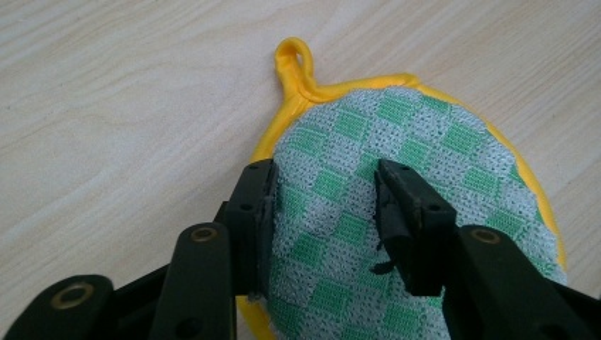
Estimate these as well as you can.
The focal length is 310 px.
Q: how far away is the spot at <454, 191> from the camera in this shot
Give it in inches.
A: Approx. 3.8 in
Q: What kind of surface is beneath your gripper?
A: A light wood-grain surface
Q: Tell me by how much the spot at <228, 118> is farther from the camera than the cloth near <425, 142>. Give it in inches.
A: Approx. 1.0 in
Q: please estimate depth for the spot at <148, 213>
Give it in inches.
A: Approx. 4.9 in
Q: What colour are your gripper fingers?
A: Black
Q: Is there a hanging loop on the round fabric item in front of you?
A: Yes, there is a loop on its edge.
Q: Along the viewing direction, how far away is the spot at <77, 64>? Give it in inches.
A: Approx. 5.2 in
